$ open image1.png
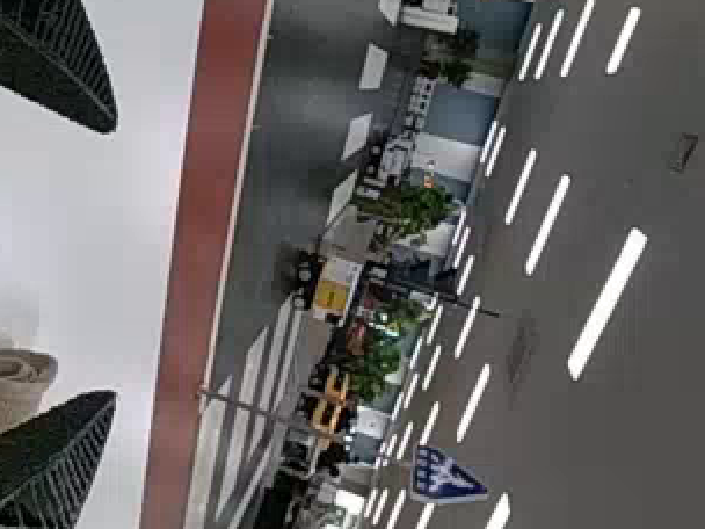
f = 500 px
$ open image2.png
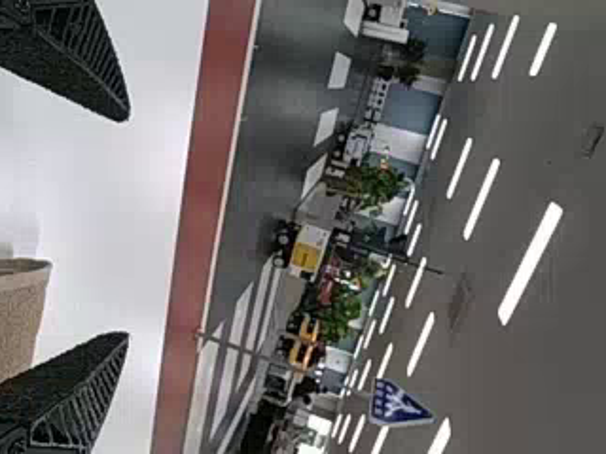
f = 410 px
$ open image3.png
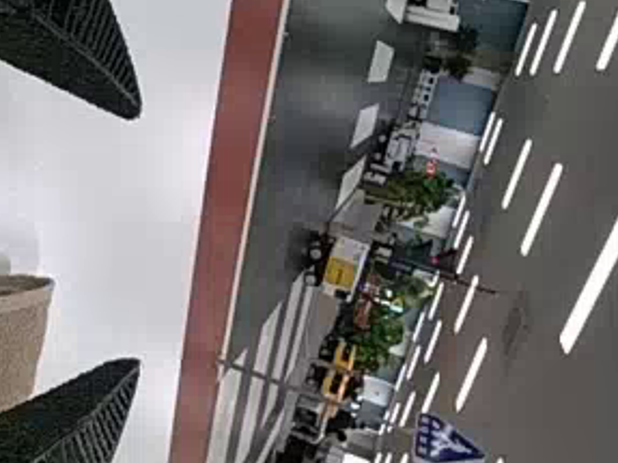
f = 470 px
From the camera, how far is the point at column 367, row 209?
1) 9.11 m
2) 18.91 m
1) 9.11 m
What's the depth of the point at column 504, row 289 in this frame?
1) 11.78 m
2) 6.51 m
2) 6.51 m
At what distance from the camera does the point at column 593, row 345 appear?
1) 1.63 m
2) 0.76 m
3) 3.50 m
3) 3.50 m
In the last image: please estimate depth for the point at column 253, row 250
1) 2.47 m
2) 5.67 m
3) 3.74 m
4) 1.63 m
3) 3.74 m
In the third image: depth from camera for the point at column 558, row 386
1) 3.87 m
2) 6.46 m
1) 3.87 m
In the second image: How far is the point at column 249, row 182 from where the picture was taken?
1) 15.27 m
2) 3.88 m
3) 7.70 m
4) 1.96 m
2) 3.88 m
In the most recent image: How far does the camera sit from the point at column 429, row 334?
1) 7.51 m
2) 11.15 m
2) 11.15 m
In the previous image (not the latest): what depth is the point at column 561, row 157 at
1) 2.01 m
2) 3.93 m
2) 3.93 m
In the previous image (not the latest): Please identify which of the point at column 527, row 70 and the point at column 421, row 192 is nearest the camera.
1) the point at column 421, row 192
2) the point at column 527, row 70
2) the point at column 527, row 70
